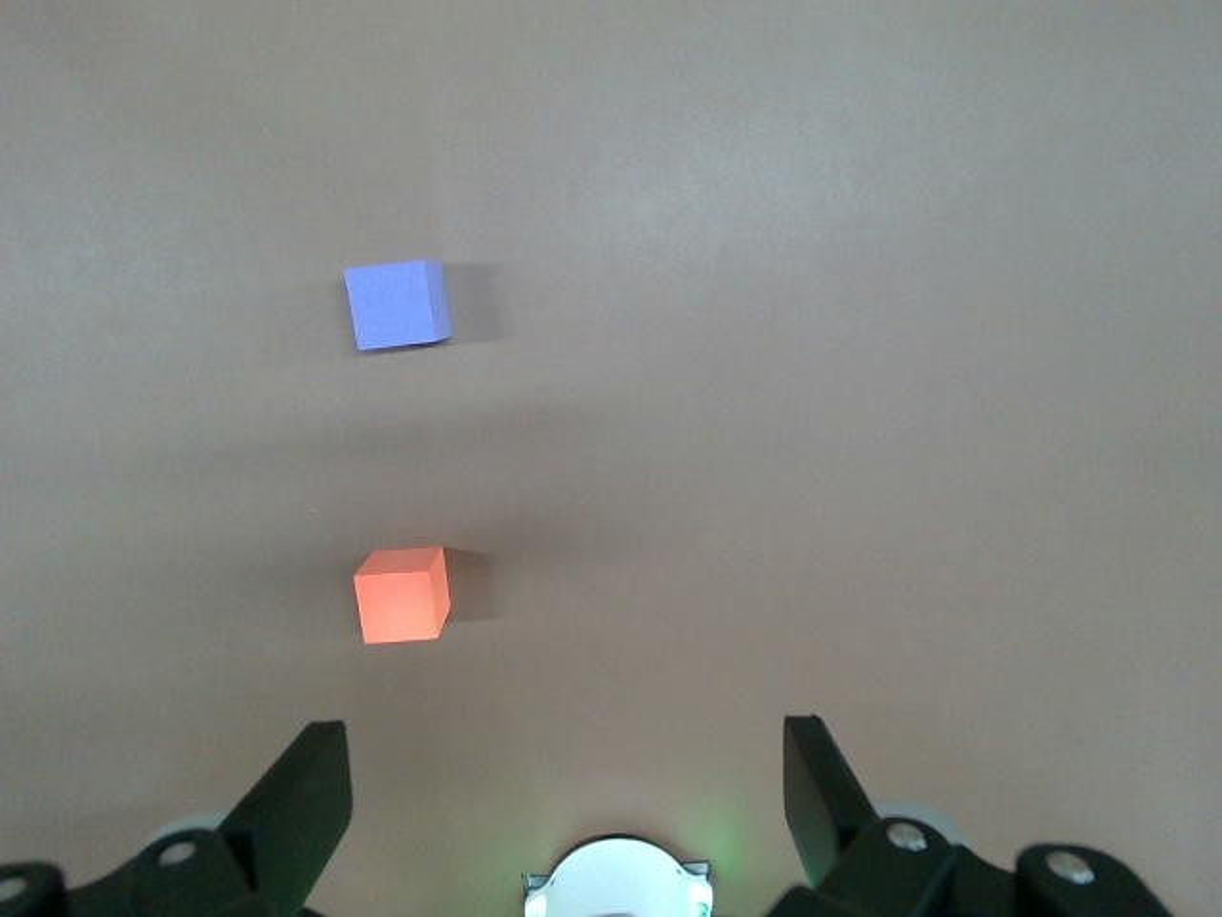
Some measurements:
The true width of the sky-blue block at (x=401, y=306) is 6.9 centimeters.
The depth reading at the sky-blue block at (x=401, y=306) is 54.4 centimeters.
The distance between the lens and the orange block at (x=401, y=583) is 59.8 centimeters.
